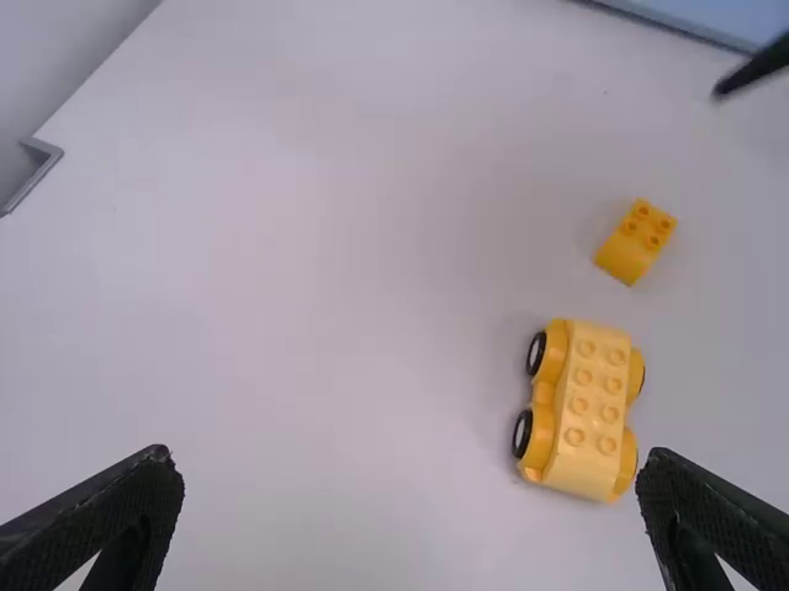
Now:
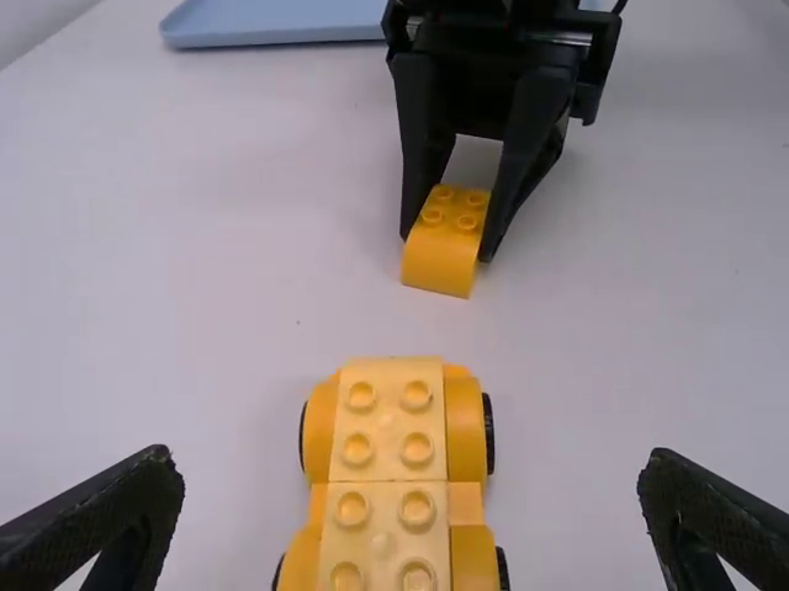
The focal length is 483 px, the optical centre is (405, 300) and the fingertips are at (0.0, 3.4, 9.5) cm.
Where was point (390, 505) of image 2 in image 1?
[598, 409]
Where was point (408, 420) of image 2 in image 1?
[612, 369]
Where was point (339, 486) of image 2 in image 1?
[573, 392]
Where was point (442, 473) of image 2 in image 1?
[624, 400]
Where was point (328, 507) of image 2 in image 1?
[566, 400]
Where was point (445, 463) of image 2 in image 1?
[626, 395]
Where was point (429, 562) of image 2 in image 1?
[614, 439]
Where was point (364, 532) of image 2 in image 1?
[585, 418]
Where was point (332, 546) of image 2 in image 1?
[568, 419]
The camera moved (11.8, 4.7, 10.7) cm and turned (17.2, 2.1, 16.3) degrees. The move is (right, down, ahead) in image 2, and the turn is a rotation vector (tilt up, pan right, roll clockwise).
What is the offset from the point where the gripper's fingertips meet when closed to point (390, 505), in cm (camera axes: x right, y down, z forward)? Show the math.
Same point in image 1: (598, 409)
Lens distortion: small
Without the rotation = (598, 409) rotated by (-17.2, -2.1, -16.3) degrees = (643, 507)
Shift in x = 643 - 390 = 253 px
Pixels from centre = 643 - 405 = 238 px
Depth = (focal length × move right - pixels from centre × move ahead) / shift = (483 × 11.8 - 238 × 10.7) / 253 = (5699.4 - 2546.6) / 253 = 3152.8 / 253 = 12.5 cm
Right of the camera = (x - centre x) × depth / focal length = (390 - 405) × 12.5 / 483 = -0.4 cm
Down from the camera = (y - centre y) × depth / focal length = (505 - 300) × 12.5 / 483 = 5.3 cm
From the fingertips = (right, down, depth) - fingertips = (-0.4, 5.3, 12.5) - (0.0, 3.4, 9.5) = (-0.4, 1.9, 3.0) cm
Between the fingers? no
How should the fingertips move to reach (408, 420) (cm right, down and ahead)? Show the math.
Same point in image 1: (612, 369)
Lens distortion: small
Without the rotation = (612, 369) rotated by (-17.2, -2.1, -16.3) degrees = (638, 459)
Shift in x = 638 - 408 = 230 px
Pixels from centre = 638 - 405 = 233 px
Depth = (focal length × move right - pixels from centre × move ahead) / shift = (483 × 11.8 - 233 × 10.7) / 230 = (5699.4 - 2493.1) / 230 = 3206.3 / 230 = 13.9 cm
Right of the camera = (x - centre x) × depth / focal length = (408 - 405) × 13.9 / 483 = 0.1 cm
Down from the camera = (y - centre y) × depth / focal length = (420 - 300) × 13.9 / 483 = 3.5 cm
From the fingertips = (right, down, depth) - fingertips = (0.1, 3.5, 13.9) - (0.0, 3.4, 9.5) = (0.1, 0.1, 4.4) cm
Between the fingers? no
